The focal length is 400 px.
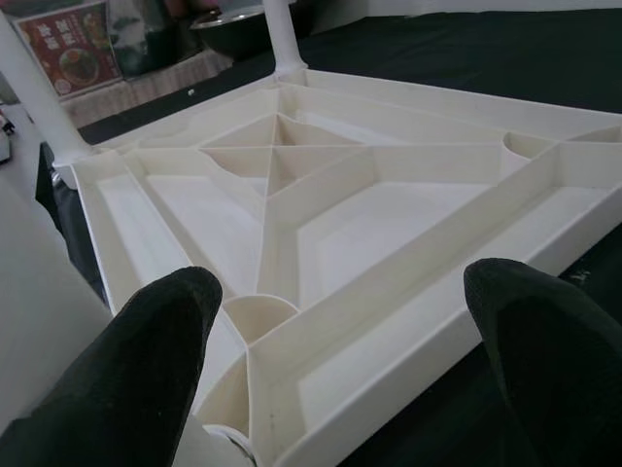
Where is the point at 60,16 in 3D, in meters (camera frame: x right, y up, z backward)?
(-0.610, 0.511, -0.937)

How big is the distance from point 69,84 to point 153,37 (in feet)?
0.786

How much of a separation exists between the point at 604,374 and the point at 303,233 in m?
0.237

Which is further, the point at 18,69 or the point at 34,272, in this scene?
the point at 18,69

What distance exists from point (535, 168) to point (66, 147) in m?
0.499

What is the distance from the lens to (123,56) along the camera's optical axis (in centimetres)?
100.6

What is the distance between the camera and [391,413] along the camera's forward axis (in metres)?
0.163

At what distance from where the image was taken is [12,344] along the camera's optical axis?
0.067 meters

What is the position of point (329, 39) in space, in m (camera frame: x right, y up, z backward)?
(0.024, 0.420, -0.865)

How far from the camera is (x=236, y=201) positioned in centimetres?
34.5

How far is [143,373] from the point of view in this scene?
2.56 inches

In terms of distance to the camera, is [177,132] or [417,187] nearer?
[417,187]

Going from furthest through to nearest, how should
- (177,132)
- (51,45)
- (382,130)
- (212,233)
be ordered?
(51,45)
(177,132)
(382,130)
(212,233)

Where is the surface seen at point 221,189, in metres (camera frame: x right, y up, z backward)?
(-0.091, 0.041, -0.372)

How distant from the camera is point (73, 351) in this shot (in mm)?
78

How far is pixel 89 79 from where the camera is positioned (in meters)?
1.004

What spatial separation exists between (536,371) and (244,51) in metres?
0.992

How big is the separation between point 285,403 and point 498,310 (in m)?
0.123

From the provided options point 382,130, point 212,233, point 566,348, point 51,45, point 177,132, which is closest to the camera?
point 566,348

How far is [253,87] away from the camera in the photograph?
591mm

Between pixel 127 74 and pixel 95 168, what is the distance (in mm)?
686

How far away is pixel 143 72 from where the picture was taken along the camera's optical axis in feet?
3.395

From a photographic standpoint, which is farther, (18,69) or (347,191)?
(18,69)
